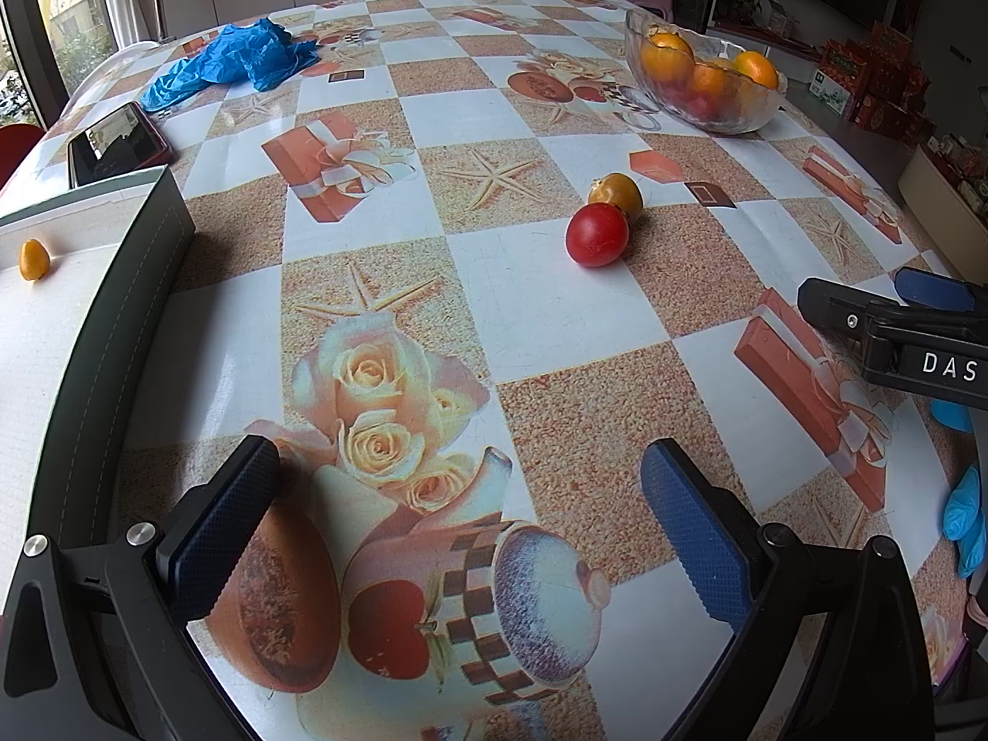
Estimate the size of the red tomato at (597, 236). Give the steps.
Actual span ≈ 2.3 cm
Edge pixels: (597, 202), (597, 266)
Apparent span = 266 − 202 = 64 px
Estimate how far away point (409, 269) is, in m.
0.155
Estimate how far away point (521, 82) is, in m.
0.263
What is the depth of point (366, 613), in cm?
8.8
